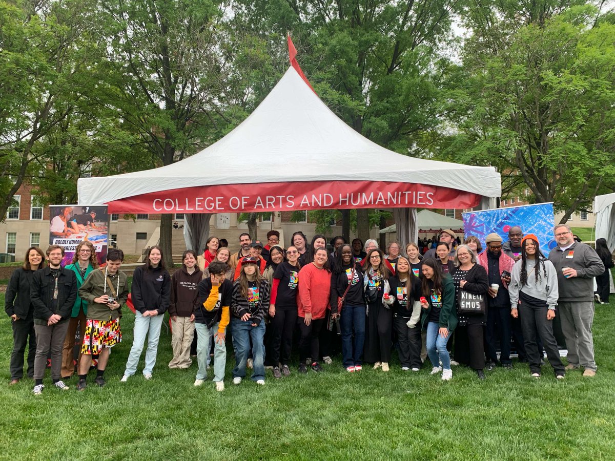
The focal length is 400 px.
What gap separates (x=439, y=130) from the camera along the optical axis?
18.1m

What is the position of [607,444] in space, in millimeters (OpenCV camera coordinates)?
(2447, 1748, 3227)

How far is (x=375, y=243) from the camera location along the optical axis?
6238 mm

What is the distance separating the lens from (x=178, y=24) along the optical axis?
14.8 m

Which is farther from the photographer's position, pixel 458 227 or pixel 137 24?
pixel 458 227

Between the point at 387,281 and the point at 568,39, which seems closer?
the point at 387,281

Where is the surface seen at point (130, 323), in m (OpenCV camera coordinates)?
(-4.05, 2.14, 9.07)

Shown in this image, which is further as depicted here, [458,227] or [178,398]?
[458,227]

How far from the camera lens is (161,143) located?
16.7m

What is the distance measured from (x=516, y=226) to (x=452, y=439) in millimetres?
3386

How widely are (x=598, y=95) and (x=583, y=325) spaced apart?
36.4ft

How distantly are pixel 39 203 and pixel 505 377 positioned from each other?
21.6 metres

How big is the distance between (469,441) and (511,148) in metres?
13.3

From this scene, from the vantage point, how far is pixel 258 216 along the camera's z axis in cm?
2241

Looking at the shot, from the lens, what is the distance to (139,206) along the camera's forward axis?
593 centimetres

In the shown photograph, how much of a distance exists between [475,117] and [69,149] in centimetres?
1444

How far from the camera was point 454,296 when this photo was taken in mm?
4969

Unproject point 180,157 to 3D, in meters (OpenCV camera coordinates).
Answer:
(-5.44, -3.12, 16.86)

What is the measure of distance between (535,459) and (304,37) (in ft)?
56.6

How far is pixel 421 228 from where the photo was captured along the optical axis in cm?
2133

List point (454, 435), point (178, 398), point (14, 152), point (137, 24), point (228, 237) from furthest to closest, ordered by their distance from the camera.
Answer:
point (228, 237), point (137, 24), point (14, 152), point (178, 398), point (454, 435)

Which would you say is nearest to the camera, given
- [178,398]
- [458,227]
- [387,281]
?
[178,398]

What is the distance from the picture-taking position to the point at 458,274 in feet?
16.9
